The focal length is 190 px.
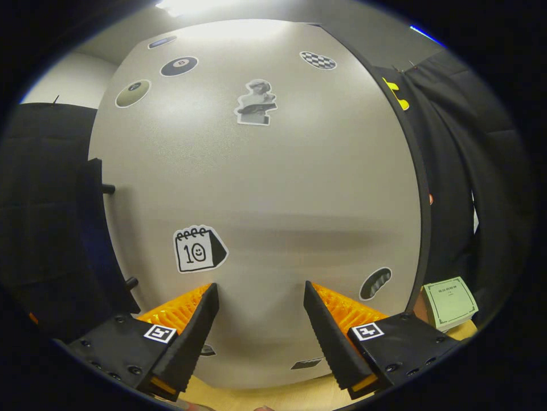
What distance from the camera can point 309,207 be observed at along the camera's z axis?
145 mm

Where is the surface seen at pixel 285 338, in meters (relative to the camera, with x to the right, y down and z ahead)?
(0.017, 0.159, 0.142)

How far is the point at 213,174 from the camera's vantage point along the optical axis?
0.133 metres

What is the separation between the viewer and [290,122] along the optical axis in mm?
143

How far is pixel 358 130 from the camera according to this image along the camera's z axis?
0.155 metres

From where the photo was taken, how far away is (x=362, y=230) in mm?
153

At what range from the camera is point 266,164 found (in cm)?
13.9

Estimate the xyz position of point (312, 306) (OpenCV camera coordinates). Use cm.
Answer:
(3.1, 8.6, 11.5)

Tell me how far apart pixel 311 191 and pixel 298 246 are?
0.052 meters

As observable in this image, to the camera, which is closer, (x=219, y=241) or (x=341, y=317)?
(x=341, y=317)

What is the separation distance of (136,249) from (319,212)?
16.3cm

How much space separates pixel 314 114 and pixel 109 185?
0.199 meters

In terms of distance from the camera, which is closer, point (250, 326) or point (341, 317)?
point (341, 317)

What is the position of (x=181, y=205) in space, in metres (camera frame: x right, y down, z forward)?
(-0.071, 0.000, 0.128)

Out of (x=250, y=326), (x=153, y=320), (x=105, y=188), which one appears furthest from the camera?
(x=250, y=326)

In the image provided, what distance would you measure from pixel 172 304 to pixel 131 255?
71mm

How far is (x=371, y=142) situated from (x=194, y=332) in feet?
0.746

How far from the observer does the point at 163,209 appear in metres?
0.125

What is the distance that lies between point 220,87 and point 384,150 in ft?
0.597

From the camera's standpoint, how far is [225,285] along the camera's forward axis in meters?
0.134

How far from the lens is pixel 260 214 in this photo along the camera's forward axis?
138mm

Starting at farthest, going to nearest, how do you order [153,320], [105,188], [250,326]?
[250,326] > [105,188] > [153,320]

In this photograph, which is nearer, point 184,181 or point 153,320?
point 153,320
